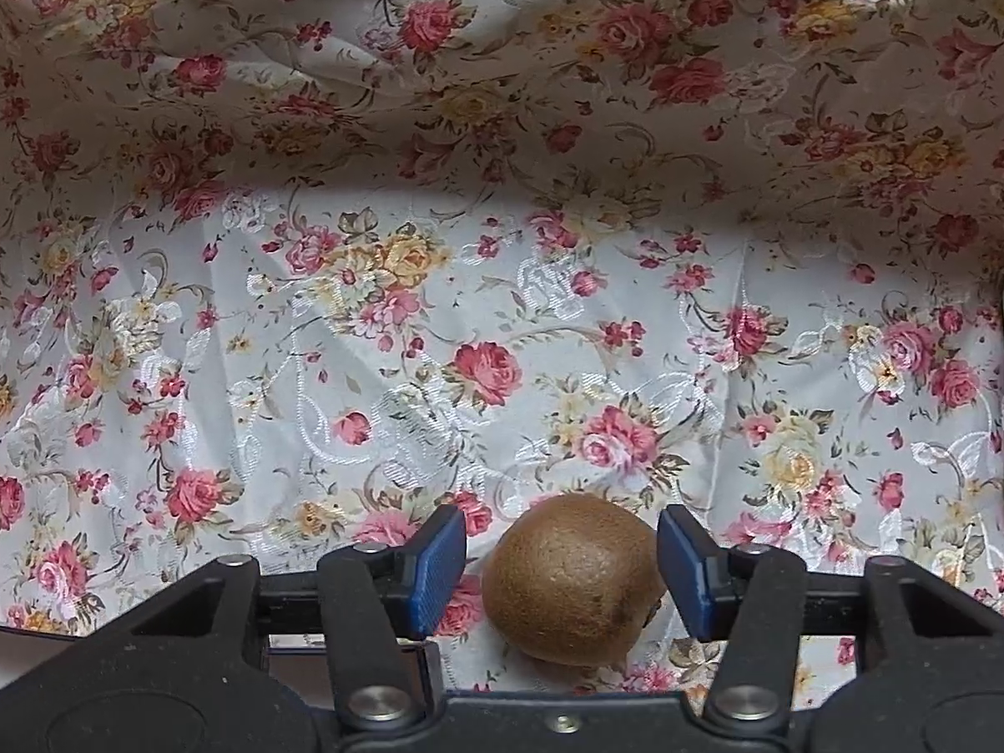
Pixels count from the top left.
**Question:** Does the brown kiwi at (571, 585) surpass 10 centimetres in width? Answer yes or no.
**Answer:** No

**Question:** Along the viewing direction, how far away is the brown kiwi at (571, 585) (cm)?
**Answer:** Looks like 16.2 centimetres.

